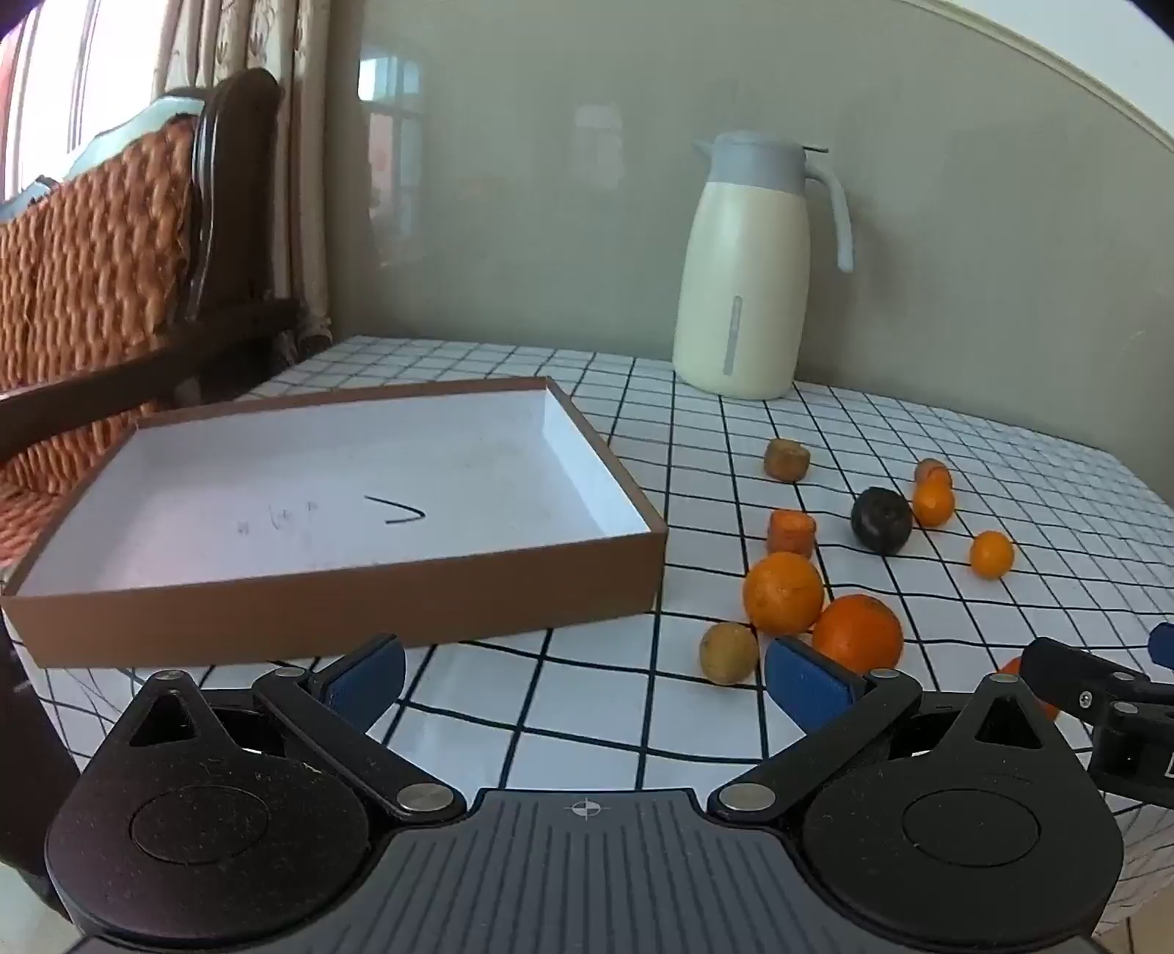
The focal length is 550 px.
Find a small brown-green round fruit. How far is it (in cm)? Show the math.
Pixel: (727, 654)
Edge pixels: (728, 622), (728, 685)
Span in the image = 685 - 622 = 63 px
Real span ≈ 2.6 cm
Distance from the camera = focal length × real span / span in the image = 550 × 2.6 / 63 = 22.7 cm
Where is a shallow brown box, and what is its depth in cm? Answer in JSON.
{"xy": [250, 531], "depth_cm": 28.0}
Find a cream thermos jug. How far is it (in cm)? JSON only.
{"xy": [748, 256], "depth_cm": 46.1}
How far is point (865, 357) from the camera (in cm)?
60.5
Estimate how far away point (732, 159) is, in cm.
43.2
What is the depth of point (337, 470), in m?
0.347
